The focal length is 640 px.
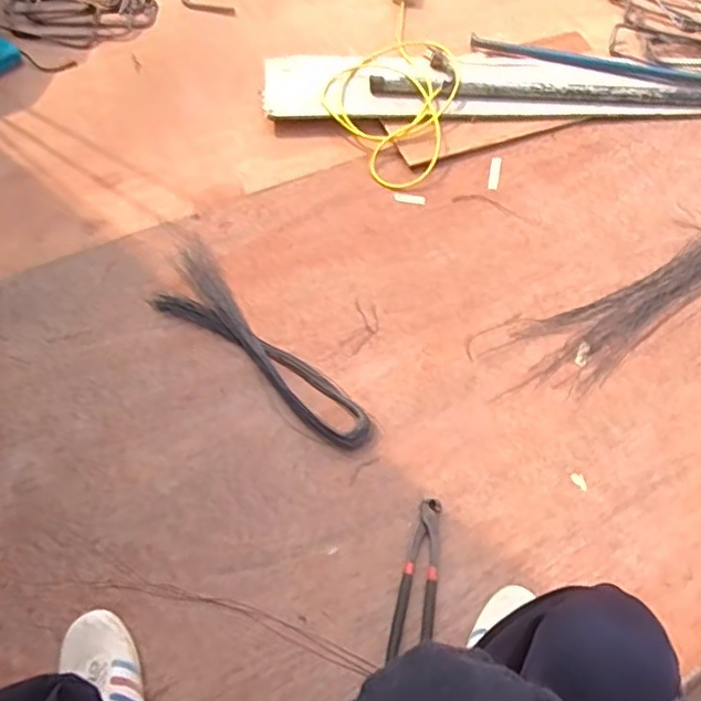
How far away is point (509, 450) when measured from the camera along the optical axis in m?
0.97

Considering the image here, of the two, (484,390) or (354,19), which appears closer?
(484,390)

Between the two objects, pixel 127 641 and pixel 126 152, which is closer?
pixel 127 641

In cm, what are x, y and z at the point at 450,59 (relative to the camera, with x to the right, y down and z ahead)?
(21.9, -63.6, 138.1)

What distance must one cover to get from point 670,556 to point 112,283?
0.99m

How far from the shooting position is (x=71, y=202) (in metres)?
1.23

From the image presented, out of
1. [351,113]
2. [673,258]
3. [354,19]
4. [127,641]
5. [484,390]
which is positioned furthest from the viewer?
[354,19]

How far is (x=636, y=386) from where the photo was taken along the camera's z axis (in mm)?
1030

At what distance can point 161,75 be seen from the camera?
1.46 m

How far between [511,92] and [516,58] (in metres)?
0.15

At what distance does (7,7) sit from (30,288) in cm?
82.0

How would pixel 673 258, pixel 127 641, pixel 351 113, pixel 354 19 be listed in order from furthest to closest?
1. pixel 354 19
2. pixel 351 113
3. pixel 673 258
4. pixel 127 641

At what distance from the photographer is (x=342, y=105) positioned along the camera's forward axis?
133.1 centimetres

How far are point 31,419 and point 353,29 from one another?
3.703ft

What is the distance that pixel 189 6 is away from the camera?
1552 mm

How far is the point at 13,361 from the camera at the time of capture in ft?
3.60

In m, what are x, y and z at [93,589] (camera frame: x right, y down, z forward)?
(-0.344, 0.322, 0.909)

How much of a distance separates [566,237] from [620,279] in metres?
0.13

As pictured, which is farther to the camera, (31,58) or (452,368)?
(31,58)

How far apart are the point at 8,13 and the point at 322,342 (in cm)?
115.3

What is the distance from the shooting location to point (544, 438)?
0.98m

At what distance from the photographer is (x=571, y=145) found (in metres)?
1.31

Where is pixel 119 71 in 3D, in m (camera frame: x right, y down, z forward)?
(-0.501, -0.613, 1.452)
